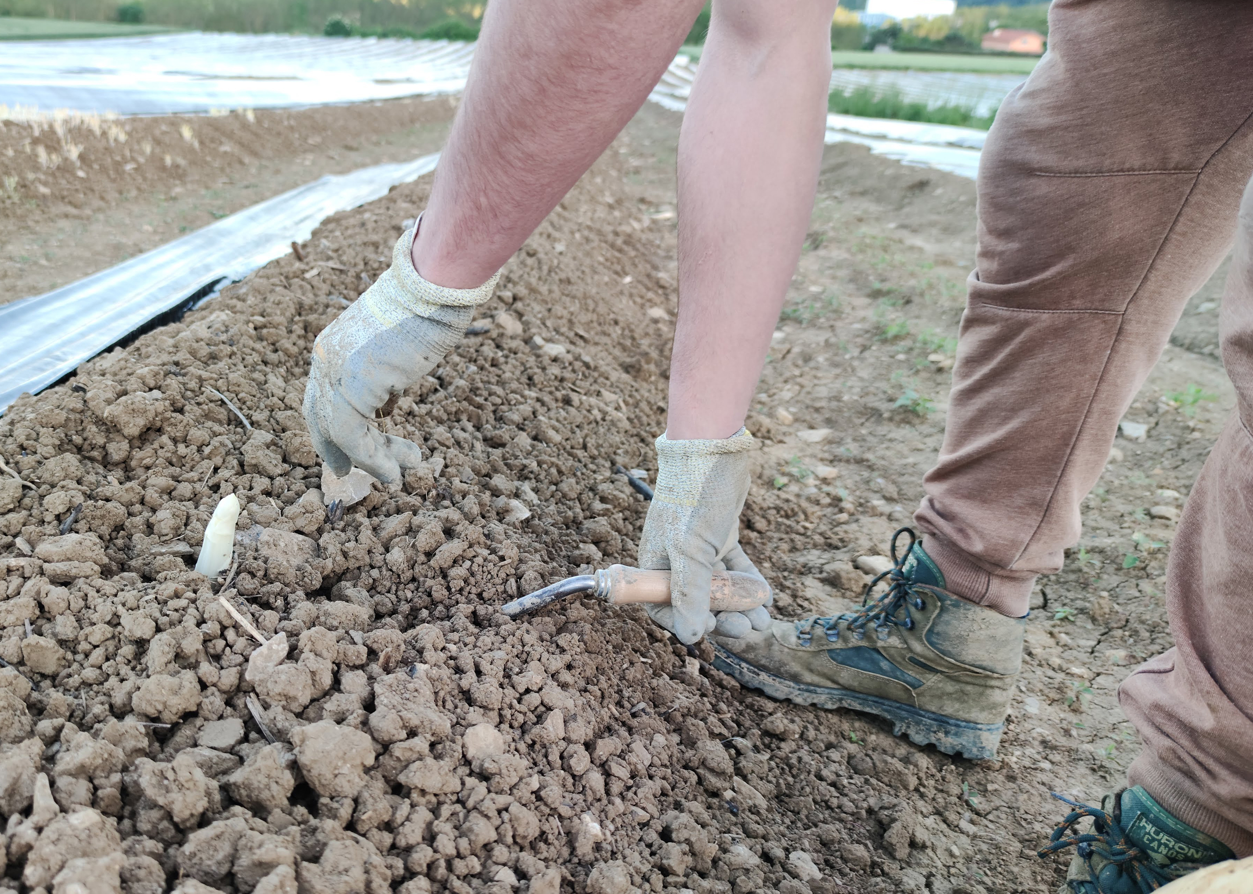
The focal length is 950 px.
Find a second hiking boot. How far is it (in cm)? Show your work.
Pixel: (895, 659)
Edges: (714, 644), (1018, 669)
Size in pixels = √((1018 − 714)² + (669 − 644)²) = 305 px
Actual size ≈ 27.7 cm
Depth = focal length × actual size / size in pixels = 950 × 27.7 / 305 = 86.3 cm
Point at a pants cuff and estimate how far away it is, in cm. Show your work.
Pixel: (980, 579)
Edges: (922, 546), (1029, 606)
Size in pixels = √((1029 − 922)² + (606 − 546)²) = 123 px
Actual size ≈ 10.6 cm
Depth = focal length × actual size / size in pixels = 950 × 10.6 / 123 = 81.9 cm
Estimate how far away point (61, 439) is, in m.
0.859
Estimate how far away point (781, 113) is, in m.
0.695
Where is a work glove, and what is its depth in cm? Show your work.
Pixel: (381, 363)
Edges: (331, 471), (419, 218)
Size in pixels = √((419 − 331)² + (471 − 218)²) = 268 px
Actual size ≈ 20.8 cm
Depth = focal length × actual size / size in pixels = 950 × 20.8 / 268 = 73.7 cm
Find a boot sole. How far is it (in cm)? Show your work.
Pixel: (871, 704)
Edges: (713, 661), (996, 744)
Size in pixels = √((996 − 713)² + (744 − 661)²) = 295 px
Actual size ≈ 27.2 cm
Depth = focal length × actual size / size in pixels = 950 × 27.2 / 295 = 87.6 cm
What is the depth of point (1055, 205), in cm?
73.1
